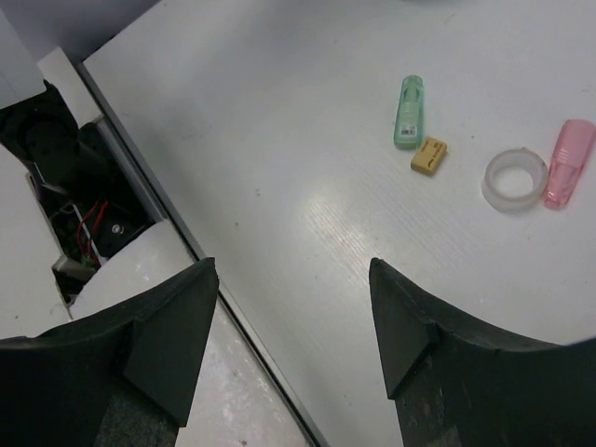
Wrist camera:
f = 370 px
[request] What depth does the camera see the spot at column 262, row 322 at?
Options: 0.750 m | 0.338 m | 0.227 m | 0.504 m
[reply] 0.338 m
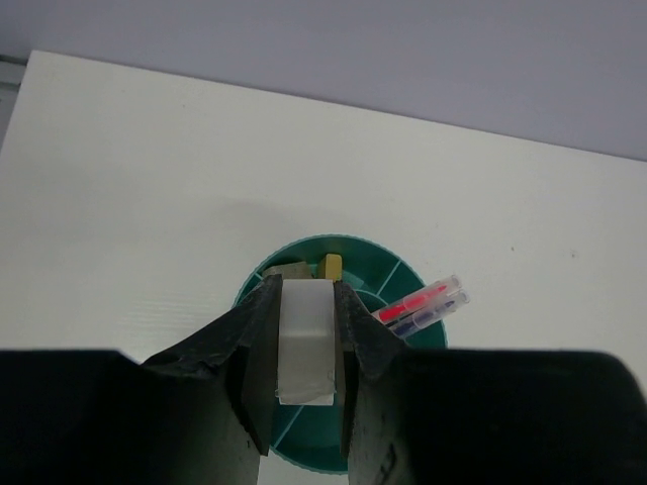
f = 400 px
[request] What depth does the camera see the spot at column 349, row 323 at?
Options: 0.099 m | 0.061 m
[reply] 0.099 m
